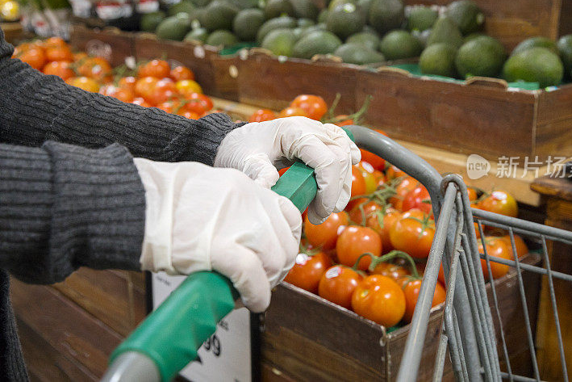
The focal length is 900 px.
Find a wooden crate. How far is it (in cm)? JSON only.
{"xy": [365, 342], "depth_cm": 116.2}
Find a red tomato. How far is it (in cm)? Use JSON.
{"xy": [379, 300], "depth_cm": 119.5}
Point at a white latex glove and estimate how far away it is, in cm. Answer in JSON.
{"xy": [217, 226], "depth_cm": 76.9}
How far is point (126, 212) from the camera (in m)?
0.766
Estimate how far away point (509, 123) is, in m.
1.424
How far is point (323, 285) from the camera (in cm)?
127.6
